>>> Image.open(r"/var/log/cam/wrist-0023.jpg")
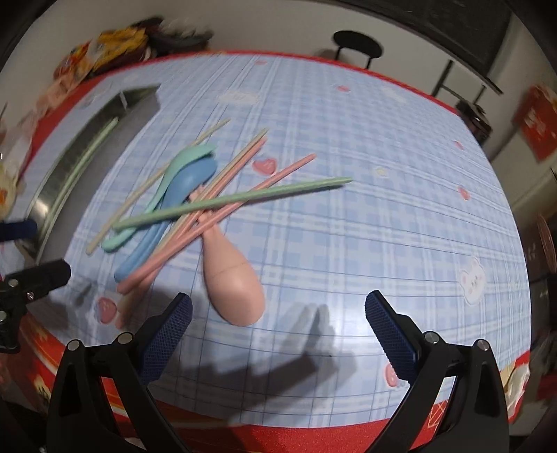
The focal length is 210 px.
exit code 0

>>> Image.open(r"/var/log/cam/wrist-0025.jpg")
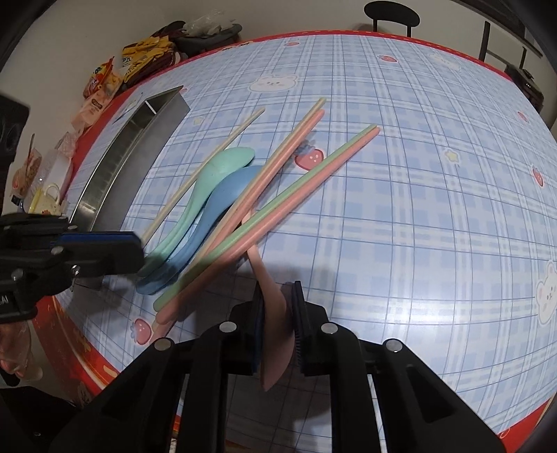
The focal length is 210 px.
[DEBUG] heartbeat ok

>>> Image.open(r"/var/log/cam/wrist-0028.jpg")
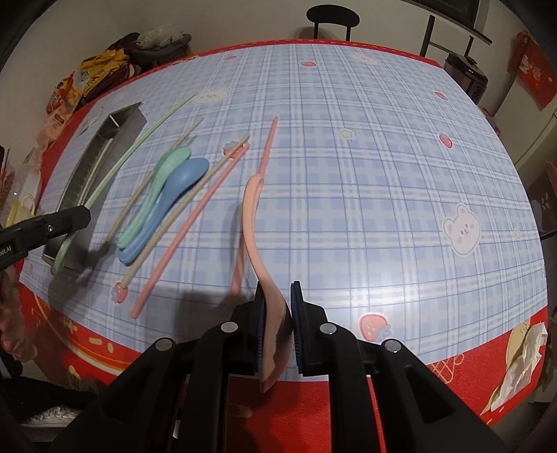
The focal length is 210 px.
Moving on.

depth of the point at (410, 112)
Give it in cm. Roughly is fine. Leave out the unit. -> 24
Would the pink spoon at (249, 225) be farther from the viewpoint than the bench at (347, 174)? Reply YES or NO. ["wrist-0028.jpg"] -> NO
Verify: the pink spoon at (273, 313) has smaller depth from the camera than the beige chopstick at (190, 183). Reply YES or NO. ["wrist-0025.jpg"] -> YES
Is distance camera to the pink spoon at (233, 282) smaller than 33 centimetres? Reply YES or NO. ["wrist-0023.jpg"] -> YES
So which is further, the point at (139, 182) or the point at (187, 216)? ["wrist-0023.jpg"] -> point at (139, 182)
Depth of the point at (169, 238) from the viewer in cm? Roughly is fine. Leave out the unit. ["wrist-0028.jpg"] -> 20
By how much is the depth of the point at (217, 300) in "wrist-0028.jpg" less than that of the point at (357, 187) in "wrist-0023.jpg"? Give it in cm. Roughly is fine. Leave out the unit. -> 3
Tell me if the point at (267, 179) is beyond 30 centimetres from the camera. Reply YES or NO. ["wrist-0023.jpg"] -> NO
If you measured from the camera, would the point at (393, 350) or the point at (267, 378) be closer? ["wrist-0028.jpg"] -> point at (393, 350)
